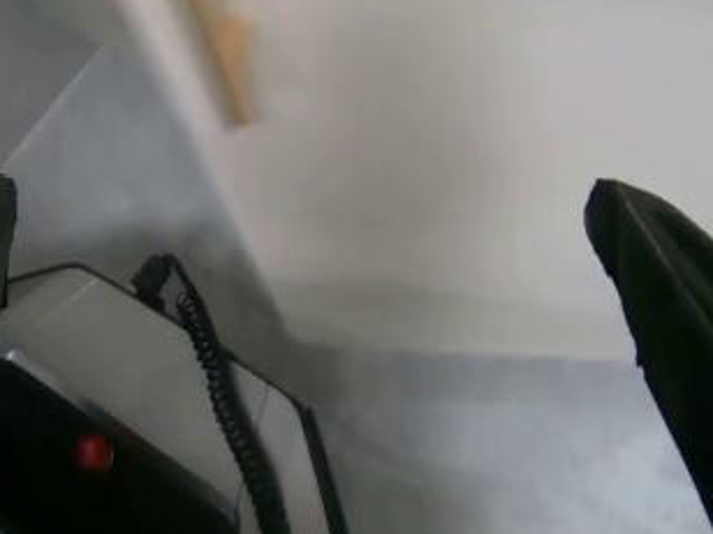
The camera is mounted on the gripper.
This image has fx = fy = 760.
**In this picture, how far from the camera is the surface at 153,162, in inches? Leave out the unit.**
37

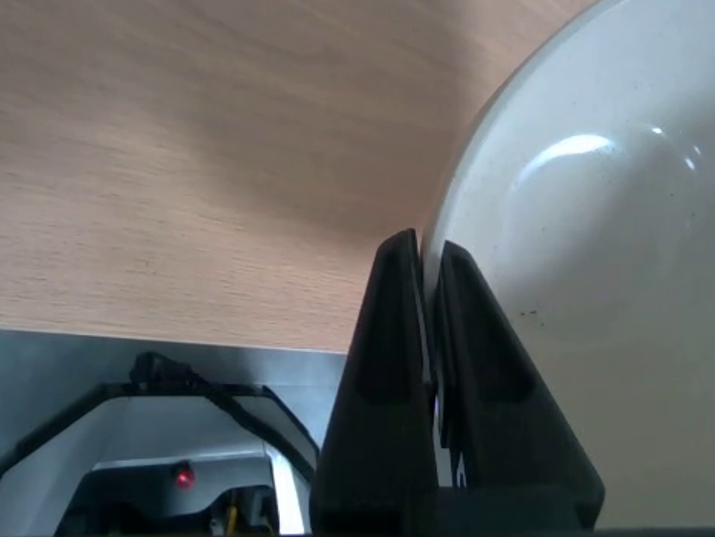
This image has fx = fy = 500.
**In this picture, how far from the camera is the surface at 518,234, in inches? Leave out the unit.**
7

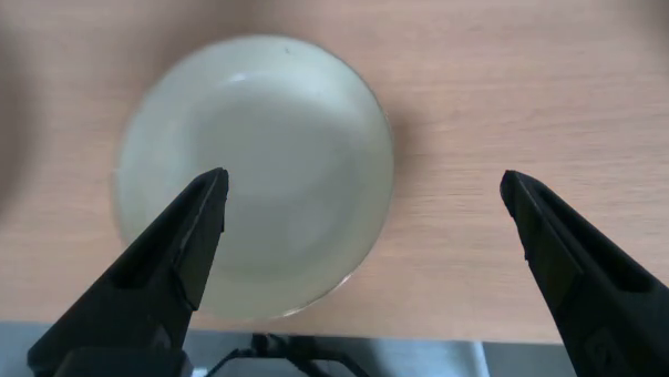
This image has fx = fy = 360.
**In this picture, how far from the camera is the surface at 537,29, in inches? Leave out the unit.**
8

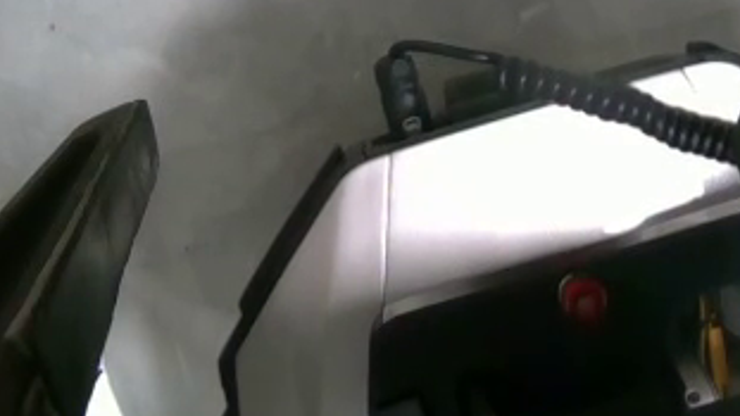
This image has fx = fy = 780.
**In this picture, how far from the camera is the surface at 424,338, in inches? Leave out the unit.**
19

